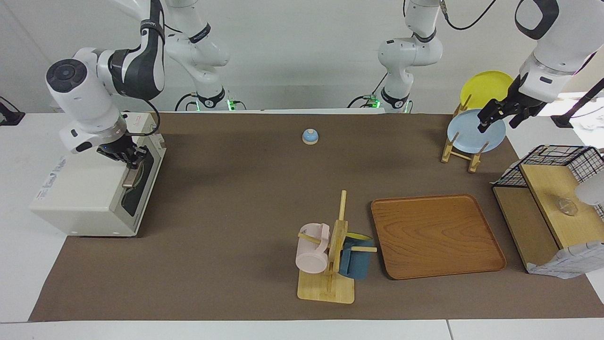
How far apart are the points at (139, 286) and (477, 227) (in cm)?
105.4
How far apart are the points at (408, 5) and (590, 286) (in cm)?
105.1
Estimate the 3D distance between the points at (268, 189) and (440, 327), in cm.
65.1
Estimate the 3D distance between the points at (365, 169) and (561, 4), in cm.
67.1
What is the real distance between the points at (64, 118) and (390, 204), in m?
1.34
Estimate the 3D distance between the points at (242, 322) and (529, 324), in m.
0.78
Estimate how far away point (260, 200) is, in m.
0.99
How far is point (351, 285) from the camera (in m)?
0.83
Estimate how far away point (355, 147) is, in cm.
114.2
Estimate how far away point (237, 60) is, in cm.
173.3
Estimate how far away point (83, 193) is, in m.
0.76
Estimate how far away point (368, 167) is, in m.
1.08
